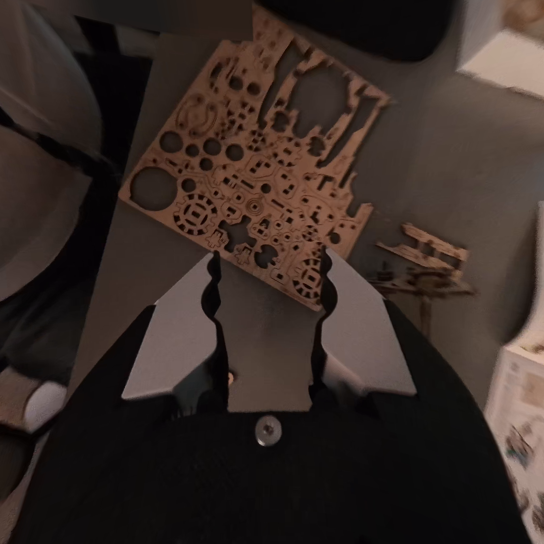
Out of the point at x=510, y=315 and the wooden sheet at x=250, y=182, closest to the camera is the wooden sheet at x=250, y=182.
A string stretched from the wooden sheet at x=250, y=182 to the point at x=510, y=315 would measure 259 mm.
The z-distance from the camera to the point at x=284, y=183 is 175 mm.
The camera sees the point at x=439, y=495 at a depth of 41 mm.
